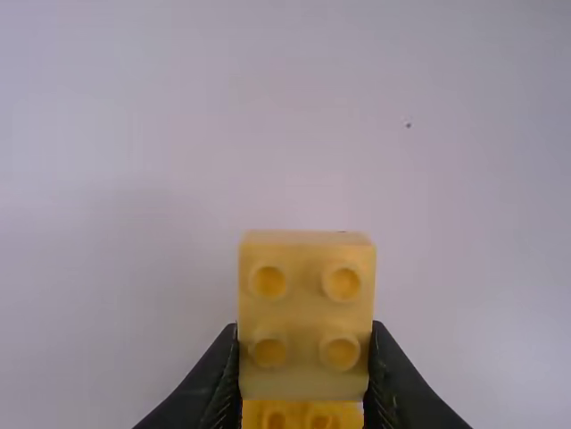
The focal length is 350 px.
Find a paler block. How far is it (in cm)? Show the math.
Location: (306, 292)
Edge pixels: (238, 314), (372, 317)
Size in the image = √((372 − 238)² + (317 − 314)²) = 134 px
Physical size ≈ 3.1 cm
Distance = focal length × physical size ÷ size in the image = 350 × 3.1 ÷ 134 = 8.1 cm
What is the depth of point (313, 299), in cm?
7.9
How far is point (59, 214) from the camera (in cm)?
15.2
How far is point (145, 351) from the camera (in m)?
0.15
